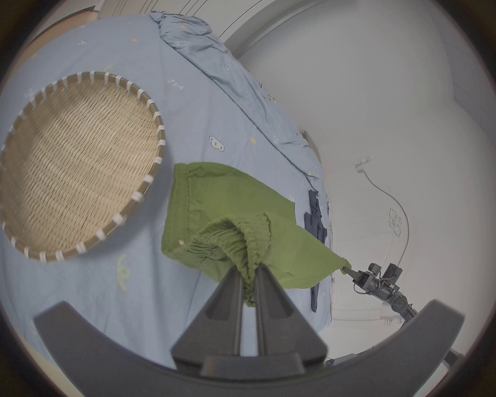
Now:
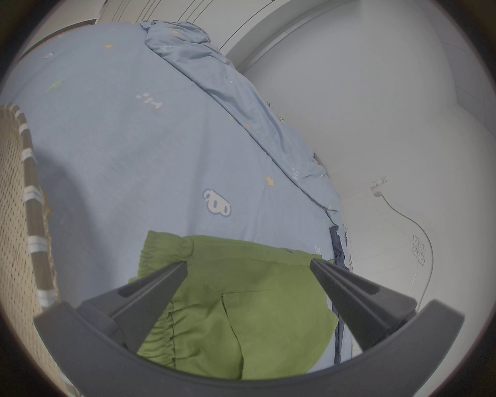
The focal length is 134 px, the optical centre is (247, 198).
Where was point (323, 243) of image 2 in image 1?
[300, 198]
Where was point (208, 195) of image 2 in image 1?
[212, 139]
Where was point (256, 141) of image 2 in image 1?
[245, 113]
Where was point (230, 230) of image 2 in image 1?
[223, 158]
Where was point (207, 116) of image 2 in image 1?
[210, 95]
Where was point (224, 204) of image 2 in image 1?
[220, 145]
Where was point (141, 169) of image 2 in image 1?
[178, 121]
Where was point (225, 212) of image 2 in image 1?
[221, 149]
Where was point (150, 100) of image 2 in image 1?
[176, 84]
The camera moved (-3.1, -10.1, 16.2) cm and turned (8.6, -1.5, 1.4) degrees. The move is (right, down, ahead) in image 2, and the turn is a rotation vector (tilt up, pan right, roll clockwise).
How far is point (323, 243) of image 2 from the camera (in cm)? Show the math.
Match in image 1: (300, 198)
Lens distortion: too large to triangulate
Depth ≈ 49.9 cm
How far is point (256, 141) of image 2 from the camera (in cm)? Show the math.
Match in image 1: (245, 113)
Lens distortion: too large to triangulate
Depth ≈ 39.7 cm
